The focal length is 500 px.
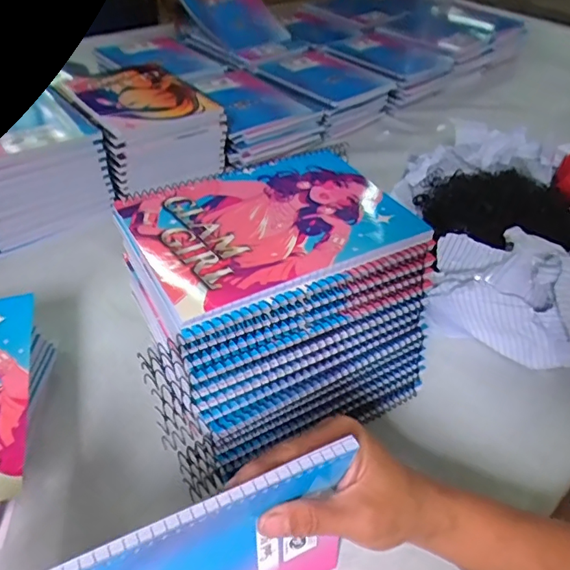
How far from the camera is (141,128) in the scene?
23.55 inches

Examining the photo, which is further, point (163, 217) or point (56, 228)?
point (56, 228)

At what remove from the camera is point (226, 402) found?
1.102 feet

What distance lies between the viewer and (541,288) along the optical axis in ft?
1.493

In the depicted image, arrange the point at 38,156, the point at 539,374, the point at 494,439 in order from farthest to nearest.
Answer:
the point at 38,156 → the point at 539,374 → the point at 494,439

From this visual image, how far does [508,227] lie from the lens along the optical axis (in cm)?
50.3

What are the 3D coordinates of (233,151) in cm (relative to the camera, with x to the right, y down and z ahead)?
(-7.4, -19.1, 71.8)

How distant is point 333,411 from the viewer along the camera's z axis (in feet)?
1.310

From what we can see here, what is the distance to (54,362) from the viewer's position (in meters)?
0.469

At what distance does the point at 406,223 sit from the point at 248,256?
126 mm

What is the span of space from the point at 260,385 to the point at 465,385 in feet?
0.751

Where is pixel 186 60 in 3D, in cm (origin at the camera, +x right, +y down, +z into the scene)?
(-17.3, -39.4, 88.3)

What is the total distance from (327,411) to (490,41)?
100.0 centimetres

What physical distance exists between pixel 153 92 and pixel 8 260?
28.1cm

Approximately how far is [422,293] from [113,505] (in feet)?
0.921

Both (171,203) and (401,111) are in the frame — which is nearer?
(171,203)

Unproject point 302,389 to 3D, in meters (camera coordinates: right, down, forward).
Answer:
(0.013, 0.076, 0.366)

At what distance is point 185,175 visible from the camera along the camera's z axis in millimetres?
673

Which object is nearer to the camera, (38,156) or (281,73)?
(38,156)

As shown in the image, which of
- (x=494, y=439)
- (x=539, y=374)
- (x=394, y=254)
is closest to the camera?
(x=394, y=254)

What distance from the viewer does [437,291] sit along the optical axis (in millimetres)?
493

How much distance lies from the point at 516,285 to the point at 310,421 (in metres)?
0.237

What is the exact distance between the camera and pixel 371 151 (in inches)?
33.47
